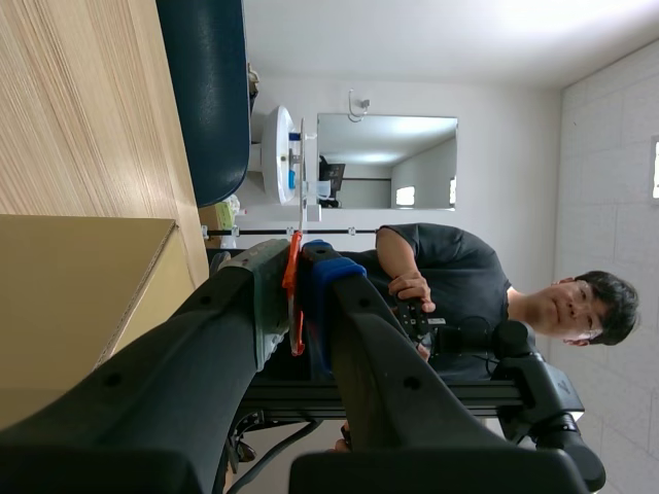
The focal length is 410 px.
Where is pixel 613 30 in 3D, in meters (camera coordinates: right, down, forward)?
(1.302, -1.006, 1.865)

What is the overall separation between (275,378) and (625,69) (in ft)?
7.774

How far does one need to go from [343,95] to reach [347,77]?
113 mm

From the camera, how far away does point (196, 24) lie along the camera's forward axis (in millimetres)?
475

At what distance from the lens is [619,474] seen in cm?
210.4

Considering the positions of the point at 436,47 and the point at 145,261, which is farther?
the point at 436,47

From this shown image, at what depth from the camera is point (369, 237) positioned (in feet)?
8.553

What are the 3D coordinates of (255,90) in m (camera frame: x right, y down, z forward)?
(-0.467, -0.908, 2.357)

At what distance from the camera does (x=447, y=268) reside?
111.3 cm

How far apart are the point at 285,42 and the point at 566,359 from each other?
2.543 meters

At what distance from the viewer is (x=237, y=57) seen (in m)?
0.537

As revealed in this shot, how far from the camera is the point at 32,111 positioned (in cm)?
24.2

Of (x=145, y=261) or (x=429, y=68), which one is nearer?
(x=145, y=261)

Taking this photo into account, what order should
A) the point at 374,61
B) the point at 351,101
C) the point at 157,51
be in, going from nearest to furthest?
the point at 157,51 < the point at 374,61 < the point at 351,101

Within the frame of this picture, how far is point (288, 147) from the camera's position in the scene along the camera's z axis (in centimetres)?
255.2

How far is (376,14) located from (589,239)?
1749 millimetres

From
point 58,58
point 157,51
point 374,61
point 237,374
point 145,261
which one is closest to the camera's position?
point 237,374

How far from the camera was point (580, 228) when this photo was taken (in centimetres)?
244.7

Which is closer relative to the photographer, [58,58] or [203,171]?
[58,58]

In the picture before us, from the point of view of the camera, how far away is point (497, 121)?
264.7 cm

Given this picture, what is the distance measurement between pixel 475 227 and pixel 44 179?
2704 mm

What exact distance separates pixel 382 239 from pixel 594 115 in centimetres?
201.7

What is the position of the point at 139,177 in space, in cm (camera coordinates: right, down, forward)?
(-19.0, -6.5, 38.8)
